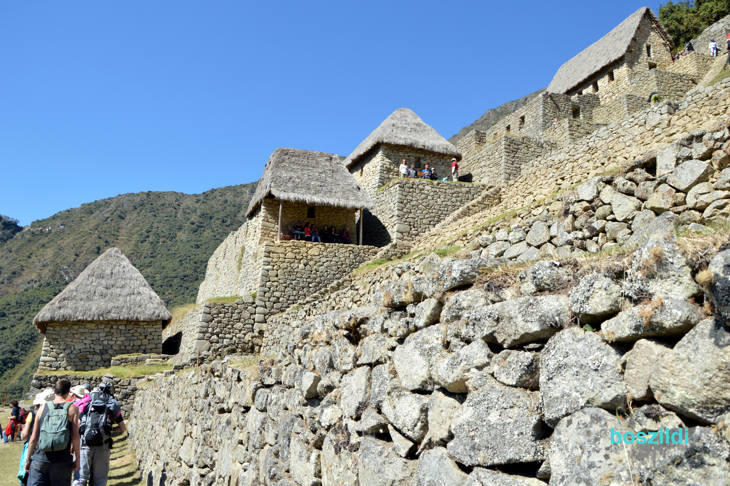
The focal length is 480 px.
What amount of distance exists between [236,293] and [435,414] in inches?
618

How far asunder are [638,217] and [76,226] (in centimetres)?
6105

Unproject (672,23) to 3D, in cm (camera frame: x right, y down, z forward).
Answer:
(1708, -1217, 2655)

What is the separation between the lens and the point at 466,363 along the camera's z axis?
216 centimetres

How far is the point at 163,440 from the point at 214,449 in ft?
11.1

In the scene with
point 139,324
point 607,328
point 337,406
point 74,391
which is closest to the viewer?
point 607,328

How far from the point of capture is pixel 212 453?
5.43 meters

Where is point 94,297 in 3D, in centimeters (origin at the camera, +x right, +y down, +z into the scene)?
(-994, 199, 1756)

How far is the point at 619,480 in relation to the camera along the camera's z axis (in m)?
1.48

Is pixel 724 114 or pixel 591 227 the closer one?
pixel 591 227

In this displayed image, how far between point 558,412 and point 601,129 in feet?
31.7

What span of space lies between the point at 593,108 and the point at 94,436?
22.8m

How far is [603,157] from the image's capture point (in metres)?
9.55

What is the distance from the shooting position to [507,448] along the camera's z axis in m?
1.86

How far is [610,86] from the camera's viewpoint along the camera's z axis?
76.9 feet

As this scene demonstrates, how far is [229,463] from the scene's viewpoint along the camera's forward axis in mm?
4852

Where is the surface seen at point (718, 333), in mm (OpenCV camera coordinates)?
(1006, 258, 1361)

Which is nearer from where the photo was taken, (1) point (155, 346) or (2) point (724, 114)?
(2) point (724, 114)

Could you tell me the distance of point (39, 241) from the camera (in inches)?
2074

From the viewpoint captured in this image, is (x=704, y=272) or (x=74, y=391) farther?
(x=74, y=391)

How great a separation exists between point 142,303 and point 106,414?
41.9 feet

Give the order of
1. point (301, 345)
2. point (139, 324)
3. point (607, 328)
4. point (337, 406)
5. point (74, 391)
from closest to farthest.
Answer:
point (607, 328)
point (337, 406)
point (301, 345)
point (74, 391)
point (139, 324)

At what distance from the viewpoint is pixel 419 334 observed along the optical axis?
2598mm
